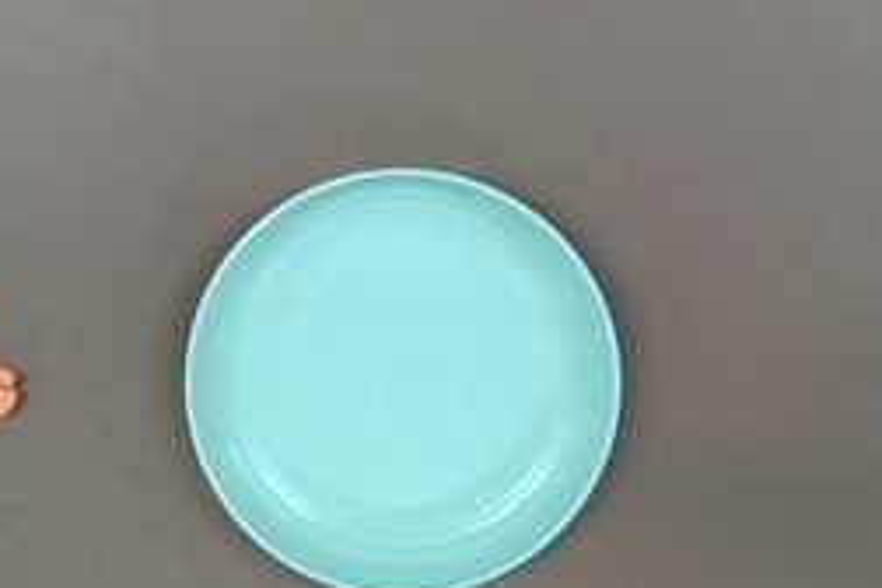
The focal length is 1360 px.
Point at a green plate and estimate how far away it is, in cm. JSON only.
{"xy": [400, 351], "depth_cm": 63.7}
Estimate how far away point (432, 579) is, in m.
0.63
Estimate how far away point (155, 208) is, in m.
0.64
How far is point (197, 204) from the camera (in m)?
0.64
